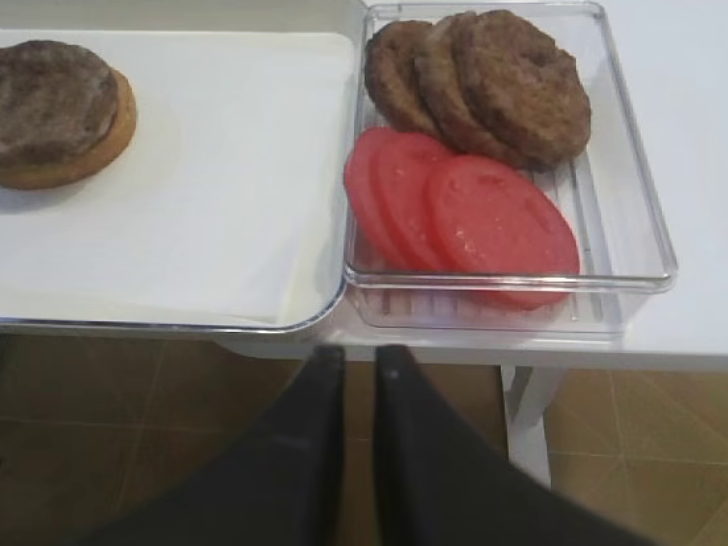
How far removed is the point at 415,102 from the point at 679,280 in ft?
0.51

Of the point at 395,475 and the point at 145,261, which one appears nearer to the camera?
the point at 395,475

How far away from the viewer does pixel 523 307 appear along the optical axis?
28.5 cm

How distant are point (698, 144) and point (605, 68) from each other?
0.07 metres

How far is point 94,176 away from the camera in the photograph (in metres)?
0.36

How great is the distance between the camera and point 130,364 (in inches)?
49.62

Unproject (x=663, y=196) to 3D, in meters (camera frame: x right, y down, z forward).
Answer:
(0.160, -0.041, 0.346)

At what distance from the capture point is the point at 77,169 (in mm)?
348

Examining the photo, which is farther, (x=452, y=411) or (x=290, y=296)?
(x=290, y=296)

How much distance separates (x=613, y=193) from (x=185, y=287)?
0.23 meters

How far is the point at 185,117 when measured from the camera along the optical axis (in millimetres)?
388

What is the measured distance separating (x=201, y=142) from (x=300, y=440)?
32.1 centimetres

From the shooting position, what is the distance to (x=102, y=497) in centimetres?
112.3

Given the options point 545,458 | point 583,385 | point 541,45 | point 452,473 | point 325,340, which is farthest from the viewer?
point 583,385

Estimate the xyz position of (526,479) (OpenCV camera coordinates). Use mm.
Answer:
(18, 23, 73)

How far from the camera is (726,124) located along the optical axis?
37.5cm

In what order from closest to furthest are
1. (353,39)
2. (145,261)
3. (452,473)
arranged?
(452,473) → (145,261) → (353,39)

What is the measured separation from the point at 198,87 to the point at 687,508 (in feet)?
3.53

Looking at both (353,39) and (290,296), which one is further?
(353,39)

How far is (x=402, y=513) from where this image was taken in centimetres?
7.0

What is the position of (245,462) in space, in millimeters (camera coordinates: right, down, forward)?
(-14, 22, 76)

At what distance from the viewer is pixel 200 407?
1.21 metres

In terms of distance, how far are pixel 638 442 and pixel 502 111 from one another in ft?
3.33
